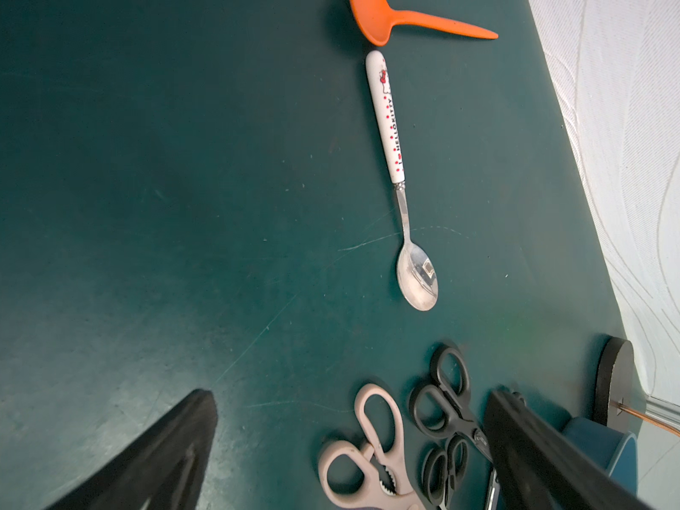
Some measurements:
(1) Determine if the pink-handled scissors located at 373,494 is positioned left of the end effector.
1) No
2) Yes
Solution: 1)
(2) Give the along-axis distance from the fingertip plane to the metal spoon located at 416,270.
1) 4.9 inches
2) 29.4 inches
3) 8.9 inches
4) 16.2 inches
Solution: 1)
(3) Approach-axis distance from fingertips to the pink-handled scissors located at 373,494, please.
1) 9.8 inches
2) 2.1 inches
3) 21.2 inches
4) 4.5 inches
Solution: 2)
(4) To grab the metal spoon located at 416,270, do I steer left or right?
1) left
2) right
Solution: 2)
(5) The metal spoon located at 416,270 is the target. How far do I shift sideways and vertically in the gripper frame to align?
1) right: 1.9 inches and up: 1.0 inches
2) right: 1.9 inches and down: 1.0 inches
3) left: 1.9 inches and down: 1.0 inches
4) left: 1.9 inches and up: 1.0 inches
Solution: 2)
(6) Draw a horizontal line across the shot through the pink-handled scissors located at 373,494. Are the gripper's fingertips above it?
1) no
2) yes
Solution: 2)
